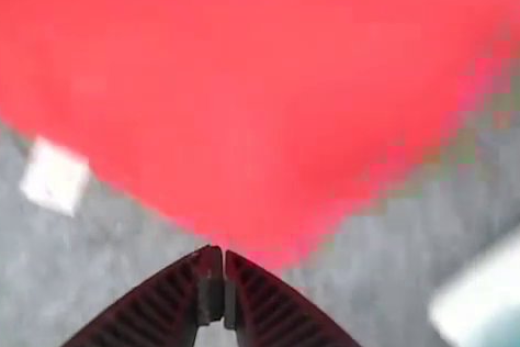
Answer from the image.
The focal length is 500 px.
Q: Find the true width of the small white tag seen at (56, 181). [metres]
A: Roughly 0.022 metres
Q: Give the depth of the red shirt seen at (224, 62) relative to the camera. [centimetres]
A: Roughly 16.5 centimetres
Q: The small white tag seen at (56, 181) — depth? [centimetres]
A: Roughly 18.5 centimetres
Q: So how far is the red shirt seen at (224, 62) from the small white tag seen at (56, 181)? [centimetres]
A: Roughly 7.7 centimetres
